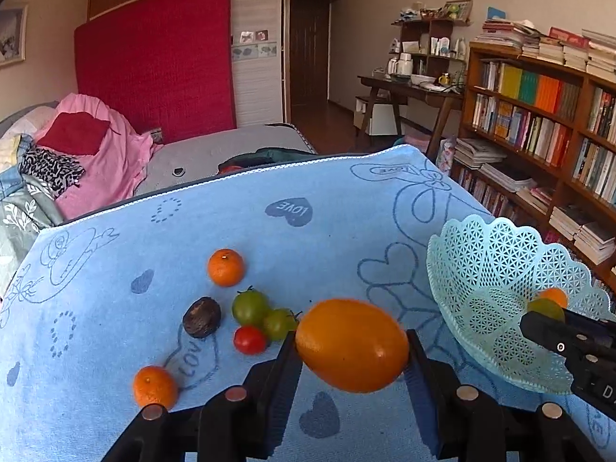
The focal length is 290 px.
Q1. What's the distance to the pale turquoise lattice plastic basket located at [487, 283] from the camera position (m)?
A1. 0.301 metres from the camera.

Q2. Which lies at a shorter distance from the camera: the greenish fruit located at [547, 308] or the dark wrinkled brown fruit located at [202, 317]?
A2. Pretty sure it's the greenish fruit.

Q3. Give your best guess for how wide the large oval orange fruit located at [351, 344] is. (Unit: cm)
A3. Close to 4.3 centimetres.

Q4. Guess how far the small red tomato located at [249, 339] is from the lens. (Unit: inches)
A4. The camera is 8.7 inches from the small red tomato located at [249, 339].

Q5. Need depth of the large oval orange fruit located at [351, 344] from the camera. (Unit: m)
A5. Estimated at 0.100 metres.

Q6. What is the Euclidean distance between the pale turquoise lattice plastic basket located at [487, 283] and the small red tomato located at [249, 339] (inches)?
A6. About 9.9 inches apart.

